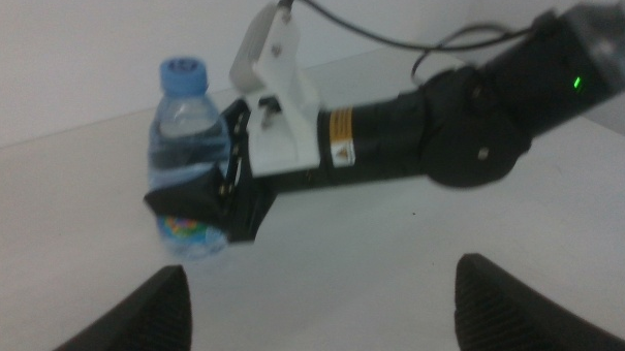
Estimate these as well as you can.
camera range to pixel (32, 16) (cm) = 48.9
farther one between pixel (186, 147) and pixel (129, 211) = pixel (129, 211)
camera-to-pixel (228, 20) distance (cm) = 62.5
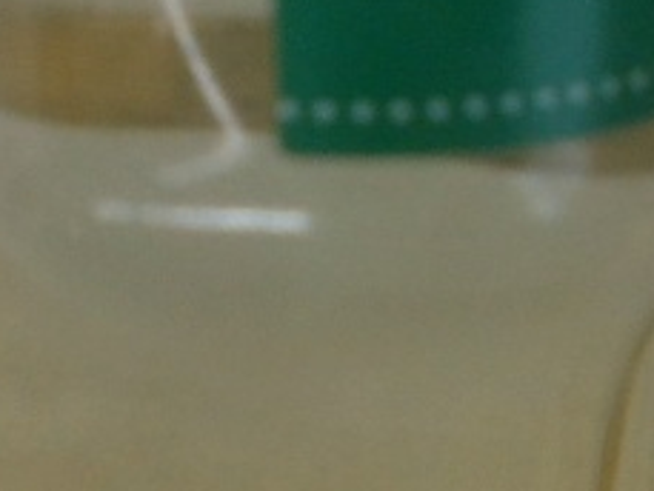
camera range to pixel (127, 443) (cm) = 20.5
farther one between pixel (44, 381) and pixel (164, 152) = pixel (164, 152)
camera-to-pixel (287, 149) distance (cm) = 28.0
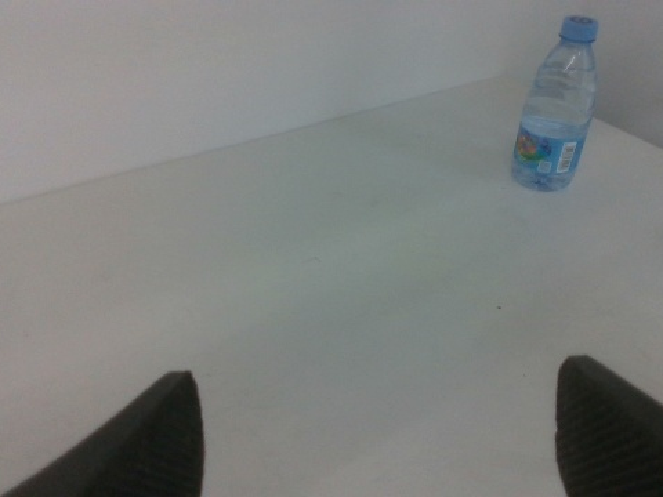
camera range to pixel (318, 202) (cm) = 60.7
farther one between pixel (140, 476) and pixel (40, 100) = pixel (40, 100)
camera-to-pixel (181, 367) distance (cm) = 43.5
